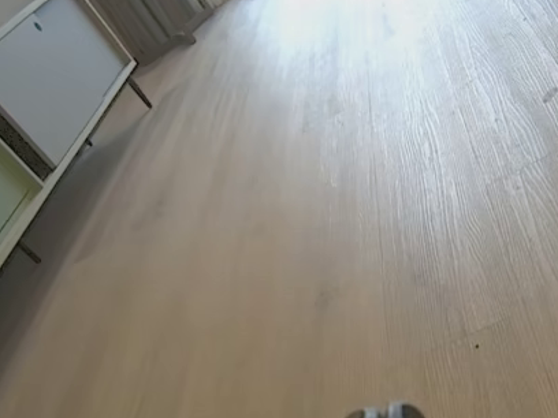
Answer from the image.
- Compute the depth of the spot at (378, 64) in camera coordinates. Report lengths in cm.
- It's about 172.5 cm away.
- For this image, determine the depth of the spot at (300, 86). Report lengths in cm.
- Close to 196.5 cm.
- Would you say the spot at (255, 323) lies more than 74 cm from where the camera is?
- Yes.
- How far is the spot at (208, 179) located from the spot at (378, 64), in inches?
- Straight line: 20.4 in.
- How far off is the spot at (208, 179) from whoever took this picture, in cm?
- Somewhere near 181.5 cm.
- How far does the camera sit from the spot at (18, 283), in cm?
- Estimated at 213.1 cm.
